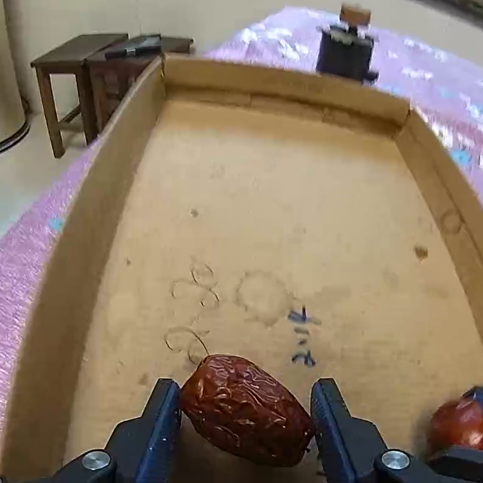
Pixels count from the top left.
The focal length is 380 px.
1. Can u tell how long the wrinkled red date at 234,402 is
1.7 in
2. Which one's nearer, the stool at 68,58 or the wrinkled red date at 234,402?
the wrinkled red date
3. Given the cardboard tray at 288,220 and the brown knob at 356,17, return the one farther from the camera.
the brown knob
